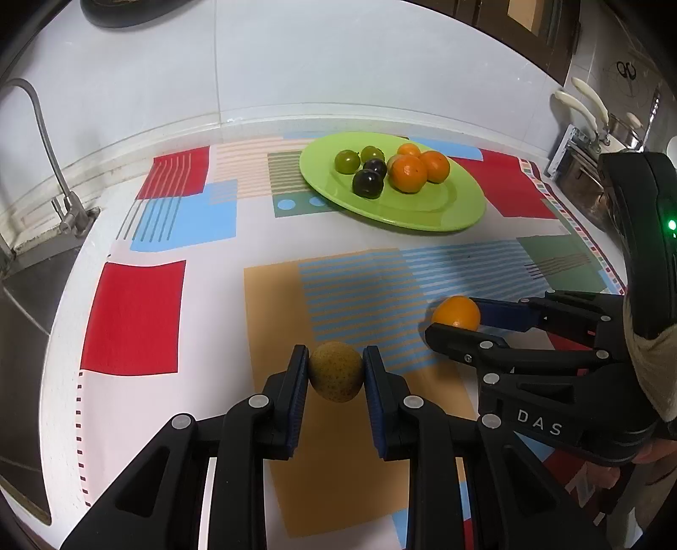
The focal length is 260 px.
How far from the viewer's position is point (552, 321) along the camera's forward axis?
120 mm

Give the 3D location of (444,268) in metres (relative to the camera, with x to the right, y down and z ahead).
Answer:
(0.091, -0.016, 0.205)

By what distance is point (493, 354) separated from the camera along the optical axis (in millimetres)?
100

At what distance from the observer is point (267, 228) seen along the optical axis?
0.213 metres

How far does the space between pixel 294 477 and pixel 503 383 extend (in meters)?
0.109

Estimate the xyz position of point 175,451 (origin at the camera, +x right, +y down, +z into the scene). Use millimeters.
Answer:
(-43, 44, 49)

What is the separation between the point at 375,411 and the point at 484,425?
3.6 cm

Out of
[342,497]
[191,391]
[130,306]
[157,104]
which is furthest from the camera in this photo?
[157,104]

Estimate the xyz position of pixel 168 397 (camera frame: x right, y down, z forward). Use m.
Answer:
(-0.100, 0.066, 0.122)

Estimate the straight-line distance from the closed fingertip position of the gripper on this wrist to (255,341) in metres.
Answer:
0.054

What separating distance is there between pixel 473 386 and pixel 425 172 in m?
0.209

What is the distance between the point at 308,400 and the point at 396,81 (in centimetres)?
40.1

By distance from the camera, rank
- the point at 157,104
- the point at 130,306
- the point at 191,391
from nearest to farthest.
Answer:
the point at 191,391 → the point at 130,306 → the point at 157,104

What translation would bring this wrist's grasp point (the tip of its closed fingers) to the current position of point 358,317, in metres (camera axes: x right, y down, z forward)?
(0.015, -0.015, 0.039)

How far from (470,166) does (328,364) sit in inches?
15.77

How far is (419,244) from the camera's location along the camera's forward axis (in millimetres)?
219

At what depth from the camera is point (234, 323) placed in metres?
0.158

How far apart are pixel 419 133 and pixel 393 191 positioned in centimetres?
17.8

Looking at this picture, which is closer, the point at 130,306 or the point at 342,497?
the point at 342,497

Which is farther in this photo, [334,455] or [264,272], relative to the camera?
[264,272]

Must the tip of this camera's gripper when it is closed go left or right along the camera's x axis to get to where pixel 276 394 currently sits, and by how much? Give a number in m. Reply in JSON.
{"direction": "left", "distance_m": 0.020}

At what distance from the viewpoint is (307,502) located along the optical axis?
0.326 ft

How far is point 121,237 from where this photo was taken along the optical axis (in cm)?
17.9

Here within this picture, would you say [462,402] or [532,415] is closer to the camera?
[532,415]

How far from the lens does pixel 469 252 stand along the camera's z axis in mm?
221

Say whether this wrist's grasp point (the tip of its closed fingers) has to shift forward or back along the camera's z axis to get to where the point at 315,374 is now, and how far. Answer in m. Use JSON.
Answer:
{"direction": "back", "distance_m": 0.029}

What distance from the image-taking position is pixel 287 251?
200 mm
